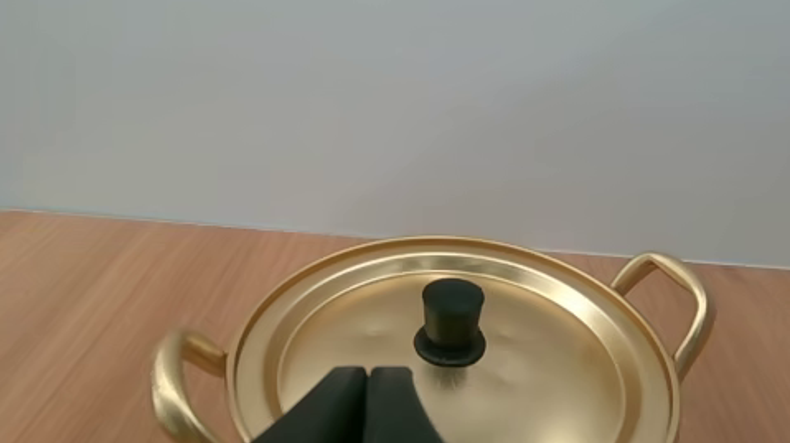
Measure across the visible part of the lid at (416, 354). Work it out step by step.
Real size ~ 15.7 cm
Endpoints: (259, 306), (676, 433)
Size in pixels = sqrt((676 - 259)**2 + (433 - 306)**2) = 436 px
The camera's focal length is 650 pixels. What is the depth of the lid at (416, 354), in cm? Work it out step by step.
Distance from the camera = focal length * real size / size in pixels = 650 * 15.7 / 436 = 23.4 cm
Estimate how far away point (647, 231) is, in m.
0.43
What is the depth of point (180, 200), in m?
0.44
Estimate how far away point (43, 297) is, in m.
0.37
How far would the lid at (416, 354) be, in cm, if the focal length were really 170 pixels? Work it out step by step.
Distance from the camera = focal length * real size / size in pixels = 170 * 15.7 / 436 = 6.1 cm
